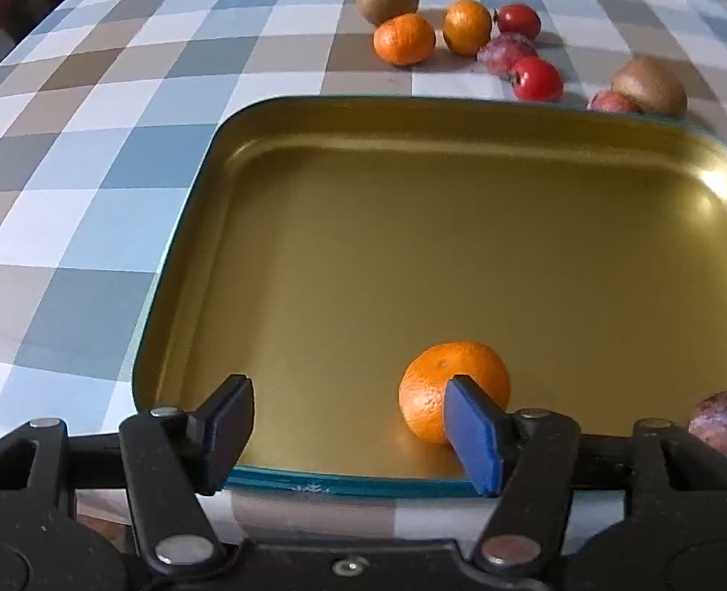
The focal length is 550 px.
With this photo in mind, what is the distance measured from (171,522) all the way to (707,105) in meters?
0.455

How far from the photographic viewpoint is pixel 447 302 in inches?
10.09

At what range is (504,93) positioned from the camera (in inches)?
14.25

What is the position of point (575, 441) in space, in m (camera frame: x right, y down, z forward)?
(0.037, 0.026, 0.091)

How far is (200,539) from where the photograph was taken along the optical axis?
0.063m

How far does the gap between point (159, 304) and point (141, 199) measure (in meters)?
0.114

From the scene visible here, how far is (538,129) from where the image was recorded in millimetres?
304

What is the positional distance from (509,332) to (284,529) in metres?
0.130

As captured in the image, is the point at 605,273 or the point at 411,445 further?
the point at 605,273

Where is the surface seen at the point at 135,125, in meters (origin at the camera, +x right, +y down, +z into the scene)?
(-0.161, -0.118, 0.355)

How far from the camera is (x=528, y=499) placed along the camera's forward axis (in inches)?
2.86

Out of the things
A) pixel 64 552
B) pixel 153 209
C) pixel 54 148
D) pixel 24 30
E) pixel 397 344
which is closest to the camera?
pixel 64 552

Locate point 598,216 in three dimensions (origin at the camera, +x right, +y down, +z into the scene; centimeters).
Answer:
(13.1, -4.2, 28.6)

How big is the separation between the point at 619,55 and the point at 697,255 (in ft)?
0.739

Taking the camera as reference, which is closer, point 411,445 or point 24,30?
point 411,445

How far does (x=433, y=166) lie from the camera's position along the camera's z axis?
0.310 metres

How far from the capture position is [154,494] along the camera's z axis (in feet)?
0.238

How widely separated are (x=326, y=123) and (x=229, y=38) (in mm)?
193

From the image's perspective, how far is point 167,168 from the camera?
1.062ft

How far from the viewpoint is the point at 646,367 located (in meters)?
0.231

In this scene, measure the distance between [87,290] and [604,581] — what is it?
277 mm

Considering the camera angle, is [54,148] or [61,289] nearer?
[61,289]

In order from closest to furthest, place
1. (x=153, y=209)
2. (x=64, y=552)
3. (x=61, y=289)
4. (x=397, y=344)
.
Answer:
(x=64, y=552) → (x=397, y=344) → (x=61, y=289) → (x=153, y=209)
